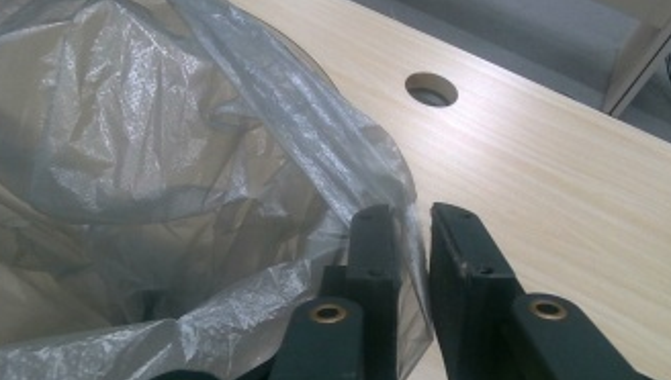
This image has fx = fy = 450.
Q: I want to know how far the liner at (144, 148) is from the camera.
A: Roughly 150 mm.
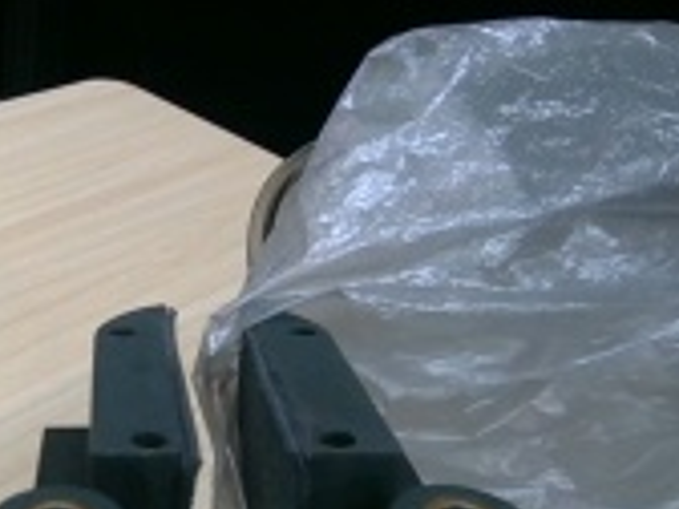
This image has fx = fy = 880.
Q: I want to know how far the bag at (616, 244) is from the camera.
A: Roughly 172 mm.
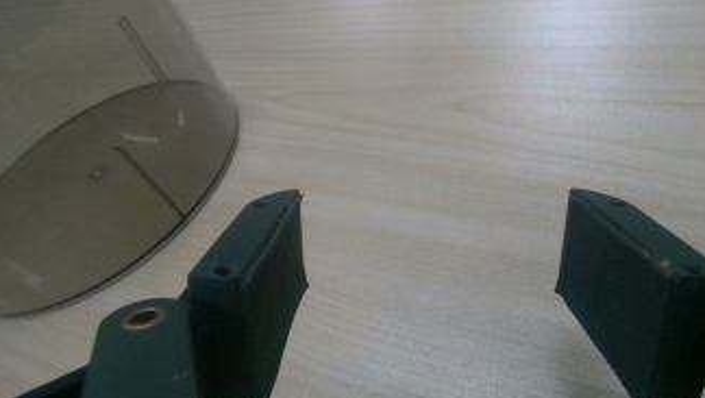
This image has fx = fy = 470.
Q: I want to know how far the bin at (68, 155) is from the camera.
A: Roughly 160 mm.
